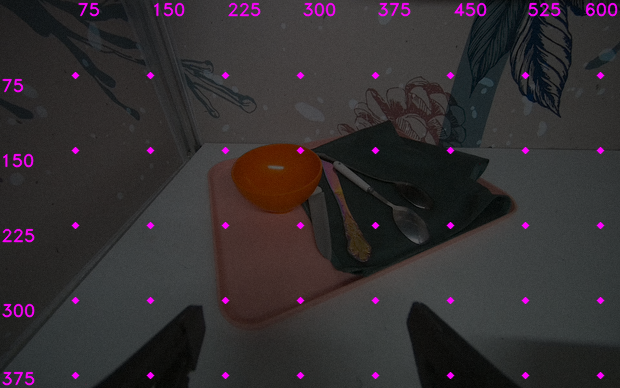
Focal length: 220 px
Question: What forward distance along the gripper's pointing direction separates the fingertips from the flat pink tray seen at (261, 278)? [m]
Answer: The flat pink tray seen at (261, 278): 0.094 m.

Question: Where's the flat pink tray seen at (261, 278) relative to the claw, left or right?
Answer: Looks like left.

